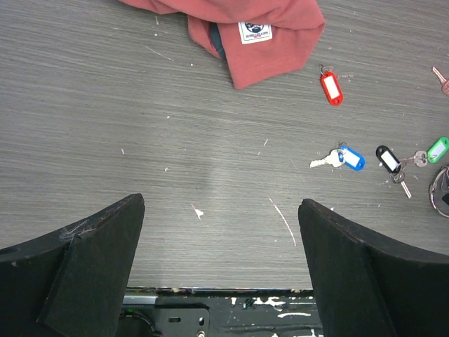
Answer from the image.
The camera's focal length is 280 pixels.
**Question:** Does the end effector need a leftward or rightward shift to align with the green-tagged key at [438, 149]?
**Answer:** Right.

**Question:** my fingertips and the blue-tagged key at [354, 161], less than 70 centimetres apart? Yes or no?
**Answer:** Yes.

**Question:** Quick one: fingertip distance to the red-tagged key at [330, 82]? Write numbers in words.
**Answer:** Thirty-one centimetres.

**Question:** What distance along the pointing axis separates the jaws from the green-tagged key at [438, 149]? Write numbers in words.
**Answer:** Twenty-one centimetres.

